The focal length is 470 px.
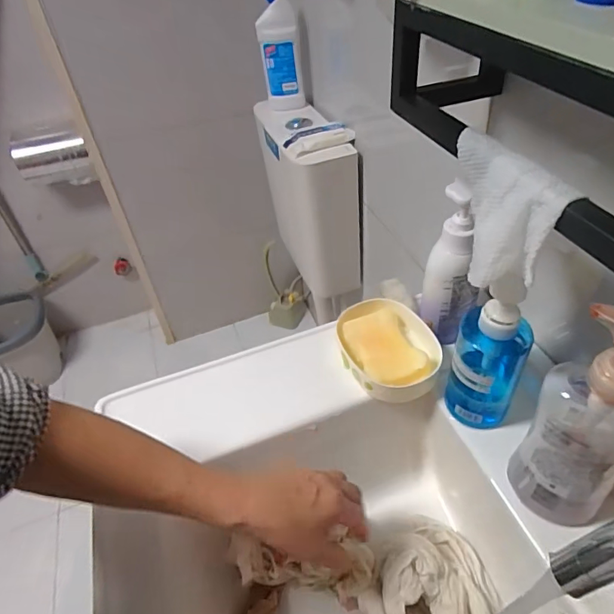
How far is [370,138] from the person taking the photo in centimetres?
93.5

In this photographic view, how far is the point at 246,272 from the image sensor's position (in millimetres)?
1776

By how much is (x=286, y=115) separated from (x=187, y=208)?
73.5 cm

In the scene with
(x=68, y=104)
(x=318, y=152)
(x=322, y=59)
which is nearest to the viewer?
(x=318, y=152)

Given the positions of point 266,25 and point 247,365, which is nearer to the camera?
point 247,365

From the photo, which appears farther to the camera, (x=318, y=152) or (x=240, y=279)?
(x=240, y=279)

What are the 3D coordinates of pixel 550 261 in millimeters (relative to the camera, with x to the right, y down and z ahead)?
(290, -55, 540)

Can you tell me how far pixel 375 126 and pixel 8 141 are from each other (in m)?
1.021

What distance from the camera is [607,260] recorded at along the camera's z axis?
267mm

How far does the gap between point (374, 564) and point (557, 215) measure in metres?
0.417

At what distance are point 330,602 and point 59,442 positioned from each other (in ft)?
1.196

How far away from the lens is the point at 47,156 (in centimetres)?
133.6

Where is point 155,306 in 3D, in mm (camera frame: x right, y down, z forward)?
(-588, -9, 1877)

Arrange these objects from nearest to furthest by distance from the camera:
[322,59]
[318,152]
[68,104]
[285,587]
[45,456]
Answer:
1. [45,456]
2. [285,587]
3. [318,152]
4. [322,59]
5. [68,104]

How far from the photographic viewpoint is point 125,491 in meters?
0.399

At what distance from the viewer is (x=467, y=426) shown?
0.520 metres

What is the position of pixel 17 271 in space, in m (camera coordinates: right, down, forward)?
(-0.996, -0.130, 1.673)

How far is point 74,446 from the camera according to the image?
1.269ft

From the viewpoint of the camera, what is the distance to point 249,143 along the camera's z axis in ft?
4.689

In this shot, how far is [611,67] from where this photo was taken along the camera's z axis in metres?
0.219

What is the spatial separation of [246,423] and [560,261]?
40.9 cm

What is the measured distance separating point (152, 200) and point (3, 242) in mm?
486

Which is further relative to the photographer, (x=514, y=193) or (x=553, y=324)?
(x=553, y=324)
